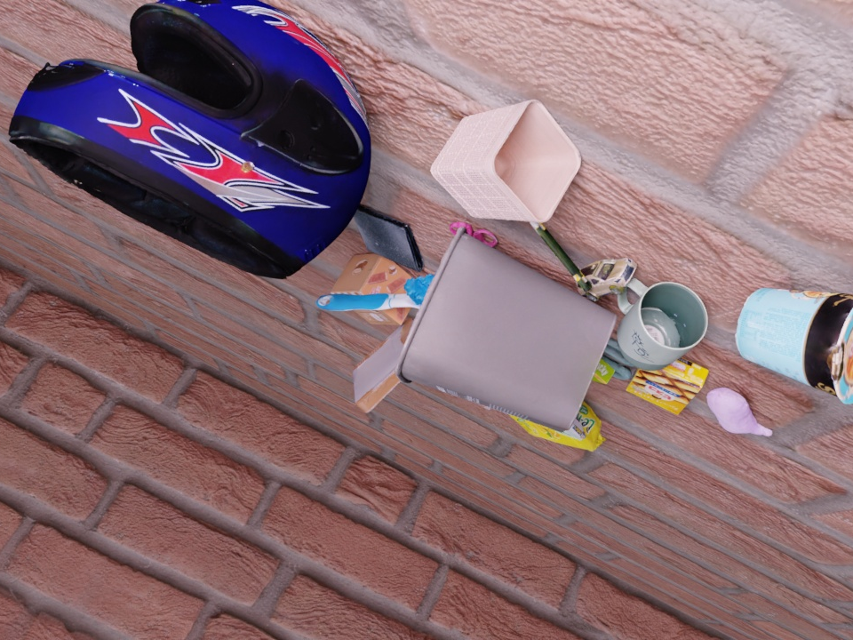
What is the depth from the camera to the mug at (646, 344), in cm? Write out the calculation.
Opposite edges: (618, 327), (708, 327)
Real span across the view: about 10.7 cm
Apparent span = 708 - 618 = 90 px
Focal length: about 820 px
Distance from the camera = focal length * real span / apparent span = 820 * 10.7 / 90 = 97.5 cm
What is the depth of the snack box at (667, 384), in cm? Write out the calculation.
Opposite edges: (637, 369), (694, 397)
Real span across the view: about 9.1 cm
Apparent span = sqrt((694 - 637)^2 + (397 - 369)^2) = 64 px
Distance from the camera = focal length * real span / apparent span = 820 * 9.1 / 64 = 116.6 cm
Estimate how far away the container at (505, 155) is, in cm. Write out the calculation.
Opposite edges: (432, 162), (581, 161)
Real span across the view: about 14.8 cm
Apparent span = sqrt((581 - 432)^2 + (162 - 161)^2) = 149 px
Distance from the camera = focal length * real span / apparent span = 820 * 14.8 / 149 = 81.4 cm
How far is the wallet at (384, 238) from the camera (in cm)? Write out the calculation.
Opposite edges: (359, 205), (422, 271)
Real span across the view: about 13.2 cm
Apparent span = sqrt((422 - 359)^2 + (271 - 205)^2) = 91 px
Distance from the camera = focal length * real span / apparent span = 820 * 13.2 / 91 = 118.9 cm
